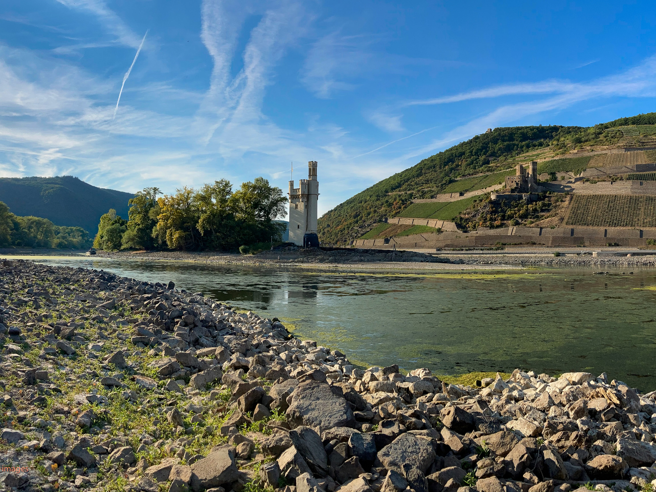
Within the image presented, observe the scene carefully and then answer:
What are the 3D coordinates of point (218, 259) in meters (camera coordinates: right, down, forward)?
(-15.78, 2.04, 62.60)

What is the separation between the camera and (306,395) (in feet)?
17.0

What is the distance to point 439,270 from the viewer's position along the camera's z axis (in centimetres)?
4363

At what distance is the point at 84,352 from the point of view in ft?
24.8

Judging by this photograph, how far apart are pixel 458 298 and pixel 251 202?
53.8 metres

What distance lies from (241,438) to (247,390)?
1238mm

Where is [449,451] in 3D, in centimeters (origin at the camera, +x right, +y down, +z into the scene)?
(129, 218, 451)

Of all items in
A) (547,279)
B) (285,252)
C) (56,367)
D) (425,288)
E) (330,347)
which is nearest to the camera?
(56,367)

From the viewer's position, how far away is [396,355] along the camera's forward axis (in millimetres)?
10400

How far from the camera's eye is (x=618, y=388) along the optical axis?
6.57m

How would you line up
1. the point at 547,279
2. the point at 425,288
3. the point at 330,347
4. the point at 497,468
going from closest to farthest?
the point at 497,468
the point at 330,347
the point at 425,288
the point at 547,279

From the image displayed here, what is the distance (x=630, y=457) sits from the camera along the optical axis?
4.67 metres

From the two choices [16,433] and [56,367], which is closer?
[16,433]

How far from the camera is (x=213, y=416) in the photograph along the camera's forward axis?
547cm

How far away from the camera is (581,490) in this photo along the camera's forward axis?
410 cm

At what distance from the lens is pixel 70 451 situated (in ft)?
13.9

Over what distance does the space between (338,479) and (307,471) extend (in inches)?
13.1

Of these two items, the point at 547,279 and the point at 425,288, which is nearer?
the point at 425,288

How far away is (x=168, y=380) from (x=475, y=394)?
4919mm

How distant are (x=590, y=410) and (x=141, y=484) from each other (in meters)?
5.72

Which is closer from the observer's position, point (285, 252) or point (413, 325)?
point (413, 325)

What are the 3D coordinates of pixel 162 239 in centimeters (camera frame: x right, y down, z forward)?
(-2830, -103, 7440)

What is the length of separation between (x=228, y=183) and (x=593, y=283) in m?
57.2
